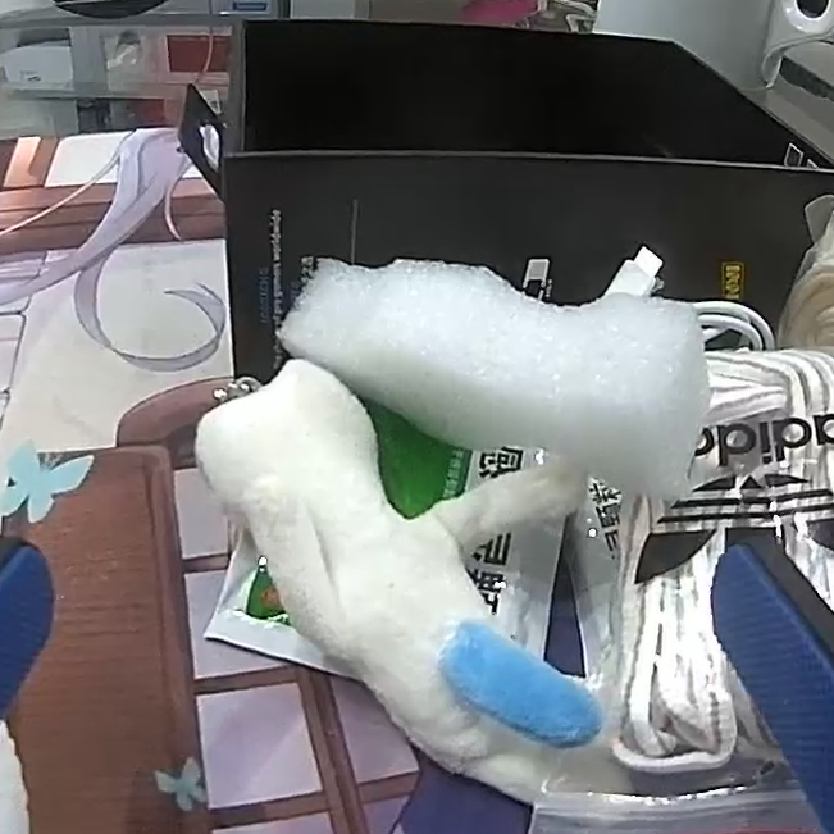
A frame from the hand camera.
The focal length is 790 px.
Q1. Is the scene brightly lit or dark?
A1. Brightly lit

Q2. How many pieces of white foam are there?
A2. There is one piece of white foam.

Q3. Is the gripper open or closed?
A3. Open

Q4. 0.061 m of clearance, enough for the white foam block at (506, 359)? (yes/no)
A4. yes

